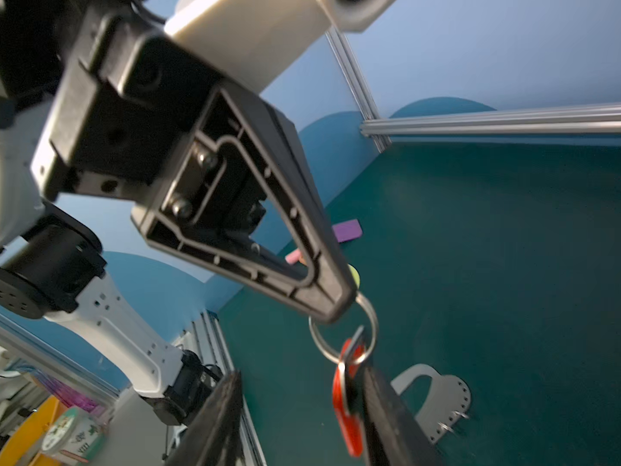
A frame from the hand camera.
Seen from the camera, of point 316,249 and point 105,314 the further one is point 105,314.
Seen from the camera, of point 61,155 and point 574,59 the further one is point 574,59.
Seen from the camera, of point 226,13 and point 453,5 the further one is point 453,5.
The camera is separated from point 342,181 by 90.7 cm.
